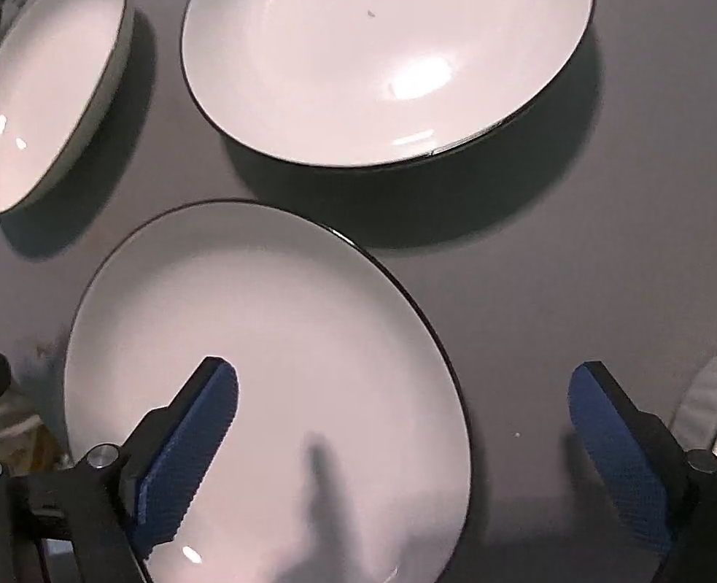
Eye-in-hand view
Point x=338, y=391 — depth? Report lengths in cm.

15.6 centimetres

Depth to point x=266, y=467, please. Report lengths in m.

0.167 metres

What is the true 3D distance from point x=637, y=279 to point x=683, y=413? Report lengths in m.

0.051 metres

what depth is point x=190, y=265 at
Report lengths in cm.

16.5 centimetres

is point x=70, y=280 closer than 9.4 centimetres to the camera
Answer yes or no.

no

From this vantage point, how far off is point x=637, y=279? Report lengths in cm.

13.8 centimetres

